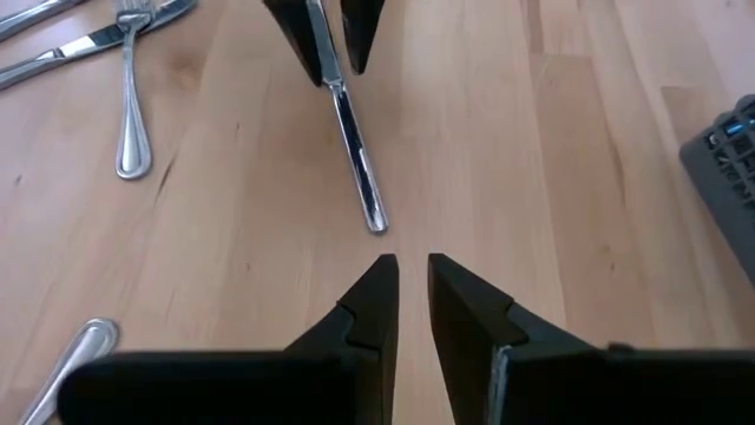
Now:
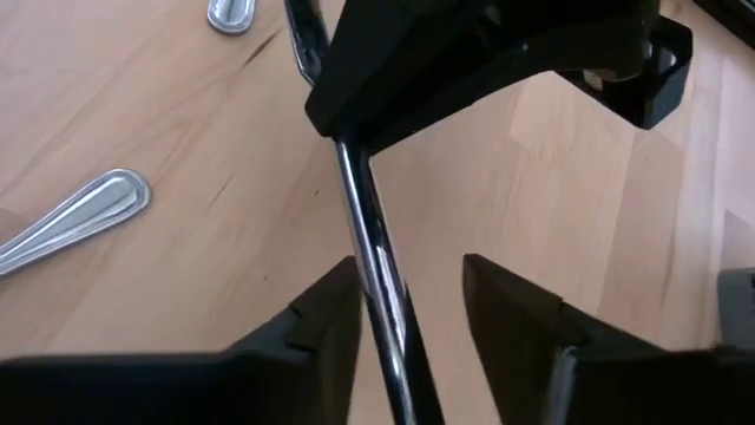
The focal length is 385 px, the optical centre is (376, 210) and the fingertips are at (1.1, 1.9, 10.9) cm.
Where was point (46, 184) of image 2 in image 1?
[42, 356]
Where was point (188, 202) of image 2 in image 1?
[149, 322]
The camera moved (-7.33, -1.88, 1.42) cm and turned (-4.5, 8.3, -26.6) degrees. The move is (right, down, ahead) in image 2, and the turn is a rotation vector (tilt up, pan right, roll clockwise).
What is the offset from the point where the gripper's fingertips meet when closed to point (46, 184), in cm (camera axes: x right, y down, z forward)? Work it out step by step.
In image 1: (42, 356)
Lens distortion: small
With the camera's turn undone = (42, 356) rotated by (4.5, -8.3, 26.6) degrees = (-95, 142)
Parallax in x = -95 - 46 = -141 px
Pixels from centre = -95 - 376 = -471 px
Depth = (focal length × move right - pixels from centre × move ahead) / parallax = (385 × (-7.33) - (-471) × 1.42) / (-141) = (-2822.05 - (-668.82)) / (-141) = -2153.23 / (-141) = 15.3 cm
Right of the camera ≈ -13.3 cm
Down from the camera ≈ -1.0 cm
From the fingertips = (right, down, depth) - fingertips = (-13.3, -1.0, 15.3) - (1.1, 1.9, 10.9) = (-14.4, -2.9, 4.4) cm
Is that point where the fingertips would close? no
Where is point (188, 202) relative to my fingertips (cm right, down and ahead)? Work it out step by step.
In image 1: (149, 322)
Lens distortion: small
With the camera's turn undone = (149, 322) rotated by (4.5, -8.3, 26.6) degrees = (47, 164)
Parallax in x = 47 - 188 = -141 px
Pixels from centre = 47 - 376 = -329 px
Depth = (focal length × move right - pixels from centre × move ahead) / parallax = (385 × (-7.33) - (-329) × 1.42) / (-141) = (-2822.05 - (-467.18)) / (-141) = -2354.87 / (-141) = 16.7 cm
Right of the camera = (x - centre x) × depth / focal length = (188 - 376) × 16.7 / 385 = -8.2 cm
Down from the camera = (y - centre y) × depth / focal length = (202 - 210) × 16.7 / 385 = -0.3 cm
From the fingertips = (right, down, depth) - fingertips = (-8.2, -0.3, 16.7) - (1.1, 1.9, 10.9) = (-9.3, -2.2, 5.8) cm
Is that point where the fingertips would close? no
